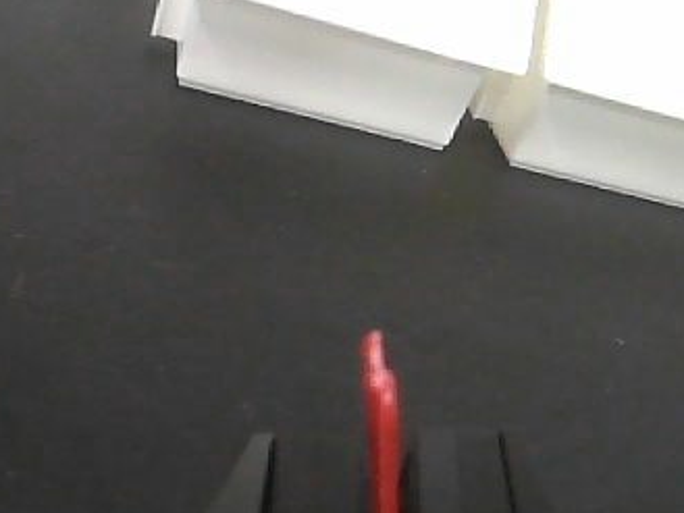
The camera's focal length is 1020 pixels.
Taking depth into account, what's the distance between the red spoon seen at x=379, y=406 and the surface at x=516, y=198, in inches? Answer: about 14.7 inches
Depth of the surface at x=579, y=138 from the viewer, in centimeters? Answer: about 48.7 centimeters
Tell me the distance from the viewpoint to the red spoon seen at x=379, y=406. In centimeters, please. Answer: about 10.5 centimeters
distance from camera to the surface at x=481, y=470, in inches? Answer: about 4.4 inches
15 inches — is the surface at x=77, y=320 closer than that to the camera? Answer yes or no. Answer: yes
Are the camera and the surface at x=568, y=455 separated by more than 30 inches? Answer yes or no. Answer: no
